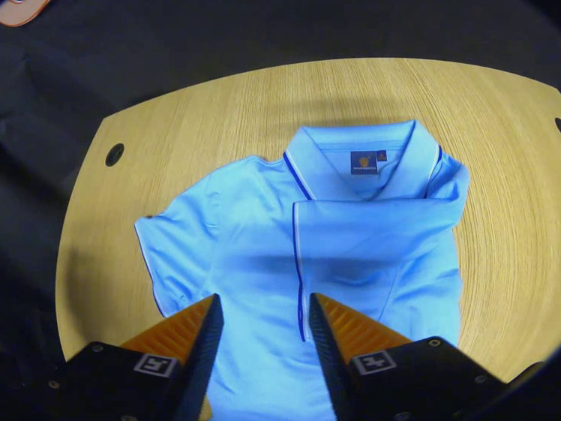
Between pixel (235,131) and the shirt at (259,236), which is further from where the shot was taken?
Answer: pixel (235,131)
Not the pixel distance, the real one: how far is the shirt at (259,236) from pixel (214,88), in cm? Leave out the unit.
Answer: 31.4
Now find how far pixel (352,205) is from pixel (352,314). In cm, please. Leave out the unit.
Answer: 12.8
which one closer to camera, pixel (352,314) or pixel (57,167)?
Answer: pixel (352,314)
Depth of pixel (413,184) from the viewer, in cm? Leave out the unit.
Answer: 21.9
Please compare pixel (214,88) and pixel (352,205) and say which is nearer to the camera.
Answer: pixel (352,205)
does pixel (271,34) sit further than 20 centimeters away from the lens
Return a boolean.
Answer: true
Straight-line distance, pixel (271,34) to pixel (57,167), in cm? Leave out the unit.
Answer: 60.0
